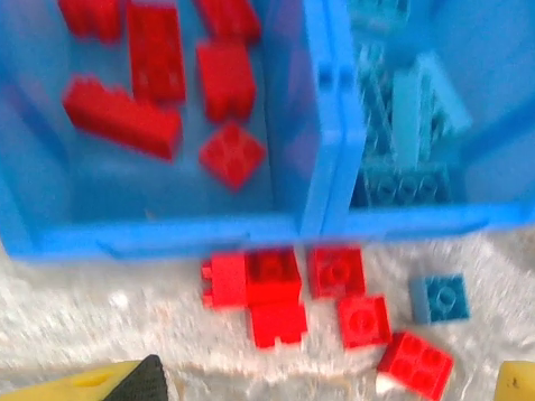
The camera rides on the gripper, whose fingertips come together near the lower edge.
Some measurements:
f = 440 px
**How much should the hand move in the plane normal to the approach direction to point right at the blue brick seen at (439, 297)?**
78 mm right and 106 mm down.

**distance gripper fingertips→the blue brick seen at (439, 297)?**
Roughly 224 mm.

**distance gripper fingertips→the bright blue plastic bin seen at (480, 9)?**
Roughly 313 mm.

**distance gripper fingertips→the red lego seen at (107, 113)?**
Roughly 225 mm.

